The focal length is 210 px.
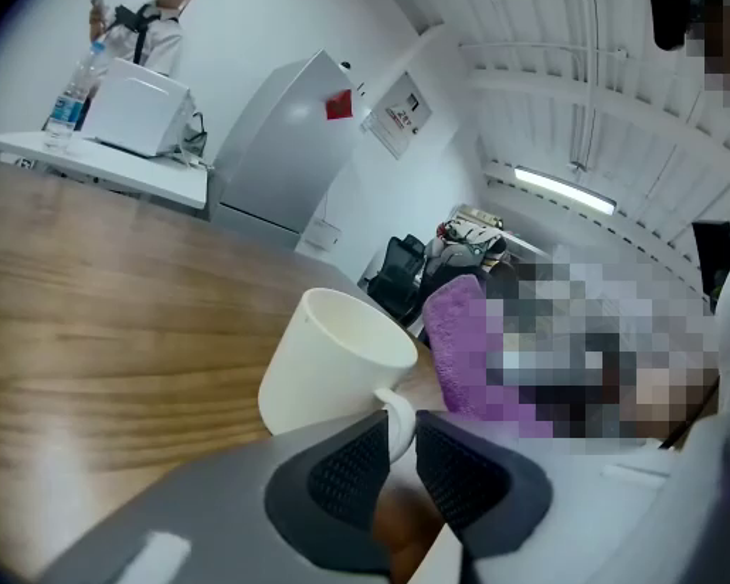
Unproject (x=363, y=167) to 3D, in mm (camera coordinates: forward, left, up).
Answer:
(1703, 35, 1054)

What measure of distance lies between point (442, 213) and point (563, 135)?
1.833 metres

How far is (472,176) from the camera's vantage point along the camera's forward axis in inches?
112.45

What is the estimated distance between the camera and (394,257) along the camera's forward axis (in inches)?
93.69

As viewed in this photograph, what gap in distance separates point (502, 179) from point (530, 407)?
3.969 metres

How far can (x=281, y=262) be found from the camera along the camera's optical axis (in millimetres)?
456

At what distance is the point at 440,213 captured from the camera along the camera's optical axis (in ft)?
9.237

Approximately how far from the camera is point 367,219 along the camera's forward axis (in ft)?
6.694

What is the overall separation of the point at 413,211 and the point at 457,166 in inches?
40.34

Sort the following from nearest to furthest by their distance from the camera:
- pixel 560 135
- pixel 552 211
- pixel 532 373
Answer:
pixel 532 373, pixel 560 135, pixel 552 211

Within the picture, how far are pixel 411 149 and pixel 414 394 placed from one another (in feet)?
7.247

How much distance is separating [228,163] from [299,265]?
3.052 feet

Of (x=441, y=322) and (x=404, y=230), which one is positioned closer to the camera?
(x=441, y=322)

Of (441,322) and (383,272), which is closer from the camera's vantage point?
(441,322)

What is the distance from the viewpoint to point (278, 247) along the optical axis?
551 millimetres

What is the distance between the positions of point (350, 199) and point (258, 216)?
93.4cm

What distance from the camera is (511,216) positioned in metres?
3.119

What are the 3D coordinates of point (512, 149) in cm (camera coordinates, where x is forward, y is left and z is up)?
(226.5, -196.7, 205.6)

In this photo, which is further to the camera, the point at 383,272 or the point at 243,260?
the point at 383,272

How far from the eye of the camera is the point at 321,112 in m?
0.940

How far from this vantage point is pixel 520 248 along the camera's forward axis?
2.353 meters

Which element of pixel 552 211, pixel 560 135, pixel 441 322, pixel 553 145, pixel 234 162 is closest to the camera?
pixel 441 322

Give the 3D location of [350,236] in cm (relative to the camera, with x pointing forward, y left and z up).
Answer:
(203.2, 14.1, 53.5)
